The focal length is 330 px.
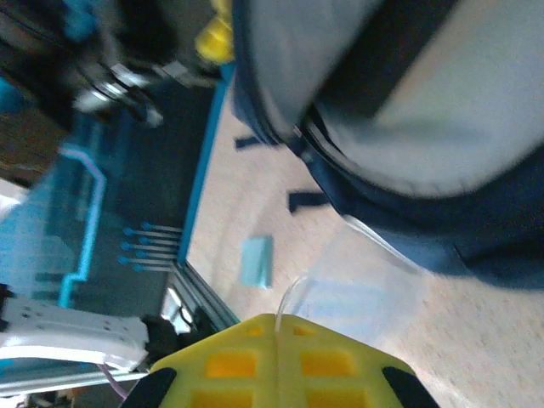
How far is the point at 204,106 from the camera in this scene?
2.736ft

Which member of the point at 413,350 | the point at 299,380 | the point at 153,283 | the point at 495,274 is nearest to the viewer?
the point at 299,380

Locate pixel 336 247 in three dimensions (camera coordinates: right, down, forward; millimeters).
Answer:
(77, 49, 408)

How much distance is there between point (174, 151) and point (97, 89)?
569 mm

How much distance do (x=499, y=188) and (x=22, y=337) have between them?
1.678 feet

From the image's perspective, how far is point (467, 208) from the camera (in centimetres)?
23.8

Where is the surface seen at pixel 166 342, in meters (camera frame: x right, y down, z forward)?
(-0.174, 0.219, 0.538)

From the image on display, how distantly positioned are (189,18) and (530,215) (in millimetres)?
243

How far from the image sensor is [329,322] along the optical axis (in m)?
0.395

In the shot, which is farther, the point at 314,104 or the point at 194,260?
the point at 194,260

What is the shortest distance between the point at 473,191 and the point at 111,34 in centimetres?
27.1

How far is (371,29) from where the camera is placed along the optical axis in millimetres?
324

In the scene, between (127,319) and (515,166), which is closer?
(515,166)

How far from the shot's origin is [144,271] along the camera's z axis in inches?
33.56

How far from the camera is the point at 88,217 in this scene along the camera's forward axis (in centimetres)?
75.0

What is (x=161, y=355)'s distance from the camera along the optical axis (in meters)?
0.526

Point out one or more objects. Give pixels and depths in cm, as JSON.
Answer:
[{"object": "bag", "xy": [408, 111], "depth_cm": 30.0}]

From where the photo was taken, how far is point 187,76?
247mm
